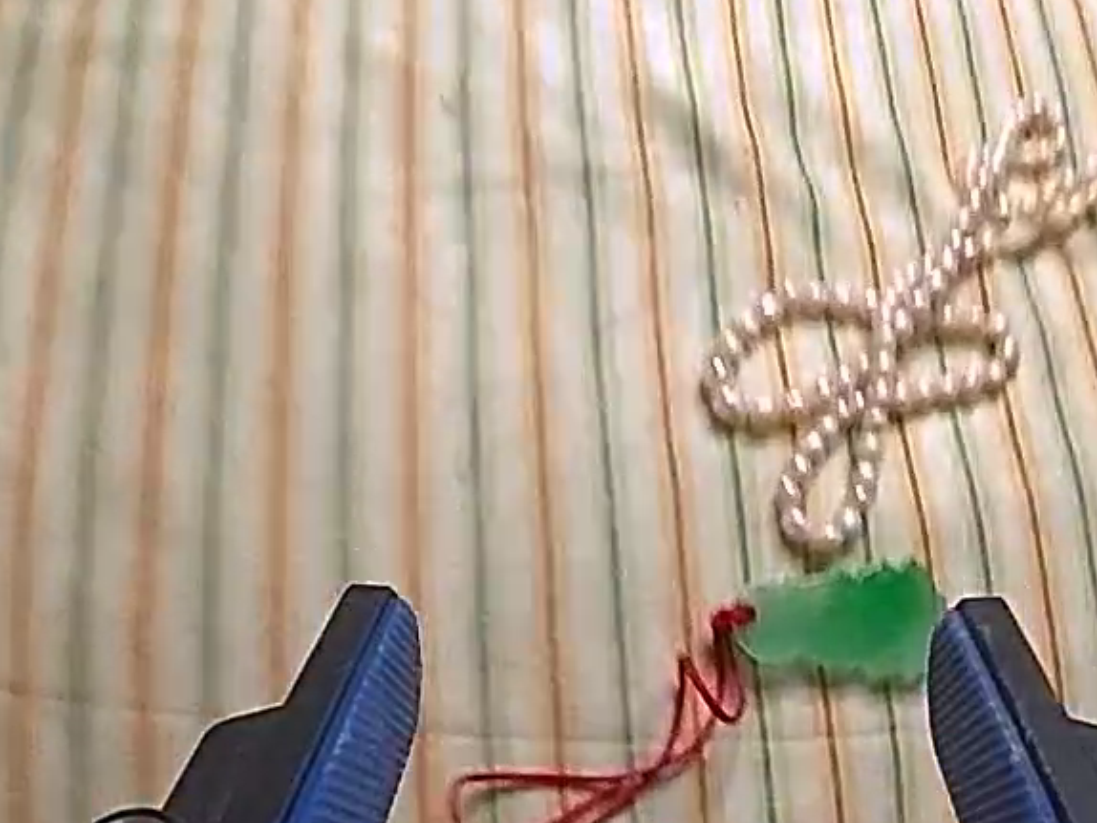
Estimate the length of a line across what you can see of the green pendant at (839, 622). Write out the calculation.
Actual size: about 1.7 cm
Edges: (833, 682), (846, 565)
Size in pixels = sqrt((846 - 833)^2 + (682 - 565)^2) = 118 px
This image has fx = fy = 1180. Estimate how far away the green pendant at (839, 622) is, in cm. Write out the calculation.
Distance from the camera = focal length * actual size / size in pixels = 1180 * 1.7 / 118 = 17.0 cm
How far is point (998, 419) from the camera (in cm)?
18.2
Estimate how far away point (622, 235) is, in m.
0.184
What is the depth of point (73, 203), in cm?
16.6
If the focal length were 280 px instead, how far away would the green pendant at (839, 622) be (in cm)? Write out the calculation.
Distance from the camera = focal length * actual size / size in pixels = 280 * 1.7 / 118 = 4.0 cm
